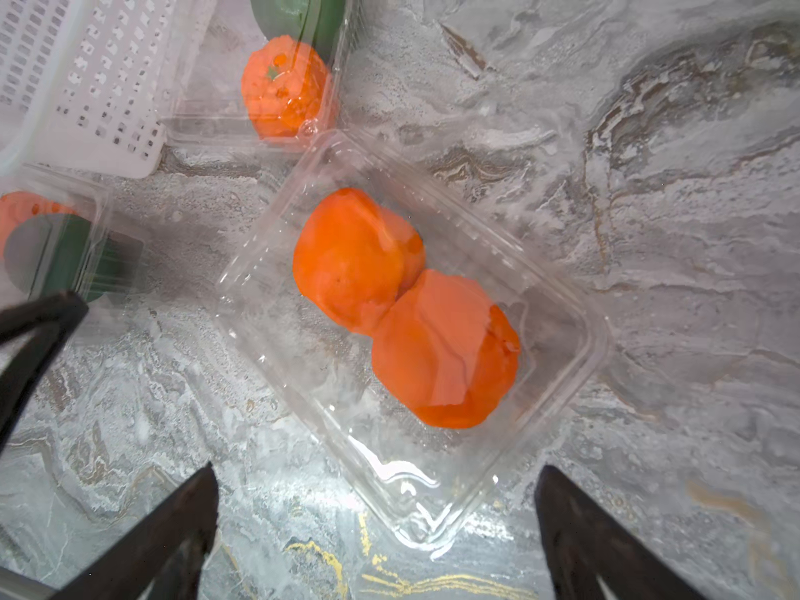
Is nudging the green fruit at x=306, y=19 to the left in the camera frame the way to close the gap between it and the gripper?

no

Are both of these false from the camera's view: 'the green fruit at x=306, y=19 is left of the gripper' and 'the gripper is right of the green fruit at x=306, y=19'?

no

